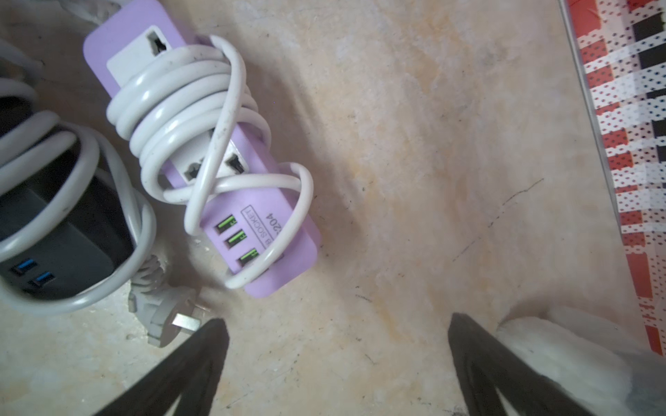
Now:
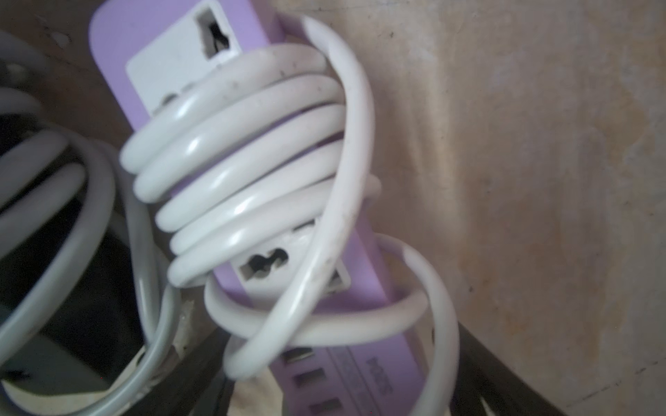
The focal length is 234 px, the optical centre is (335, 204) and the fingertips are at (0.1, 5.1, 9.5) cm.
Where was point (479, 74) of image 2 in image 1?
[328, 51]
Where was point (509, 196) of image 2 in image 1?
[369, 122]
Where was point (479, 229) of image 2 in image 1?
[356, 147]
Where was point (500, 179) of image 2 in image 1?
[360, 113]
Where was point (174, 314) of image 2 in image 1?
[152, 223]
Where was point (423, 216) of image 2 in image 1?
[318, 145]
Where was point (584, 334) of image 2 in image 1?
[446, 205]
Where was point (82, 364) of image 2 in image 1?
[95, 245]
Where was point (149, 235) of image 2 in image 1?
[126, 176]
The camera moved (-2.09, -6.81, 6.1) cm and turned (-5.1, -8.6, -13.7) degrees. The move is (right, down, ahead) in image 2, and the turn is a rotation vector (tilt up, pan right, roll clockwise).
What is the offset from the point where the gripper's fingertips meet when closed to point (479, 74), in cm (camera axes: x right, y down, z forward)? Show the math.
Same point in image 1: (328, 51)
Lens distortion: small
With the camera's turn undone = (328, 51) rotated by (5.1, 8.6, 13.7) degrees = (406, 23)
Disparity in x = 406 − 479 = -73 px
Pixels from centre = 406 − 335 = 71 px
Depth = (focal length × move right − pixels from centre × move ahead) ÷ disparity = (234 × (-2.09) − 71 × 6.1) ÷ (-73) = (-489.06 − 433.1) ÷ (-73) = -922.16 ÷ (-73) = 12.6 cm
Right of the camera ≈ 7.8 cm
Down from the camera ≈ -6.5 cm
Offset = (right, down, depth) − fingertips = (7.8, -6.5, 12.6) − (0.1, 5.1, 9.5) = (7.7, -11.6, 3.1) cm
Between the fingers? no
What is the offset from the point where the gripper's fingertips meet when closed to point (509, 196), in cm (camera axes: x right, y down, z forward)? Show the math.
Same point in image 1: (369, 122)
Lens distortion: small, but non-square pixels can throw off triangulation
Depth ≈ 13.2 cm
Right of the camera = (x − centre x) × depth ÷ focal length = (509 − 335) × 13.2 ÷ 234 = 9.8 cm
Down from the camera = (y − centre y) × depth ÷ focal length = (196 − 204) × 13.2 ÷ 234 = -0.5 cm
Offset = (right, down, depth) − fingertips = (9.8, -0.5, 13.2) − (0.1, 5.1, 9.5) = (9.7, -5.6, 3.7) cm
Between the fingers? no
